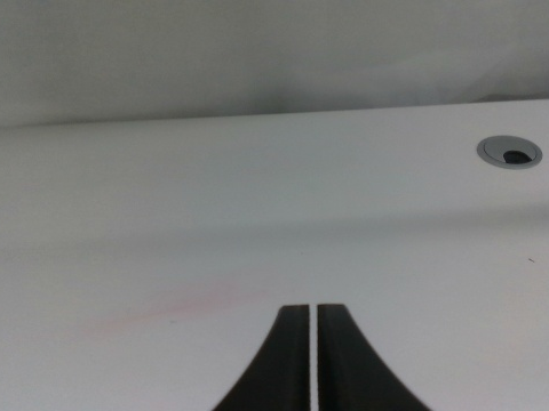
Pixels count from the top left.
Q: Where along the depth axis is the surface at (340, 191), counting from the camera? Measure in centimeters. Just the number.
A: 44.9
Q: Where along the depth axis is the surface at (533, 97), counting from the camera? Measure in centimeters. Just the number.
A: 61.2
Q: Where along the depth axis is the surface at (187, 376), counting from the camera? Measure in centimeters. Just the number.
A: 31.1
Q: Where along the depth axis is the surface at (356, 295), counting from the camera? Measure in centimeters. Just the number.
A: 35.2
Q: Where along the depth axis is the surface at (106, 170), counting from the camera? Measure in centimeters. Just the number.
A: 50.4
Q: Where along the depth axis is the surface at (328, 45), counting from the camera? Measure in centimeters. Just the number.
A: 54.7
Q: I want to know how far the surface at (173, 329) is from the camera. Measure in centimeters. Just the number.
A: 34.0
